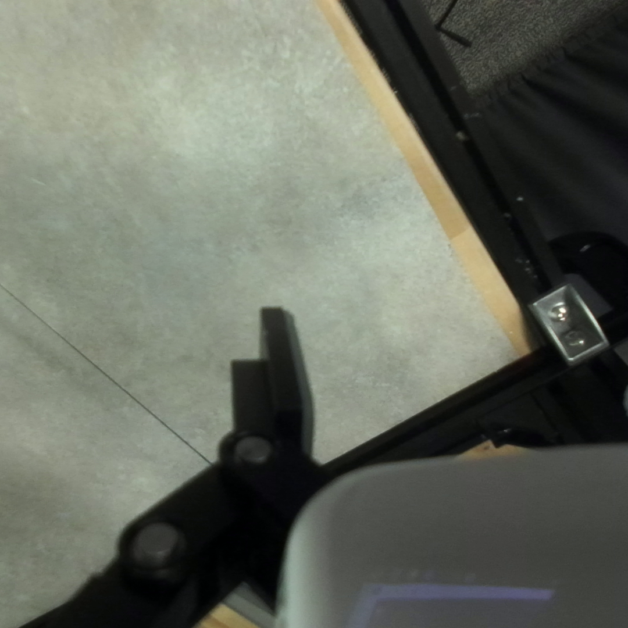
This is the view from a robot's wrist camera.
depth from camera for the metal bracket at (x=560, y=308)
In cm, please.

28.2 cm

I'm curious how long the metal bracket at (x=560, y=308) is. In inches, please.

1.3 in

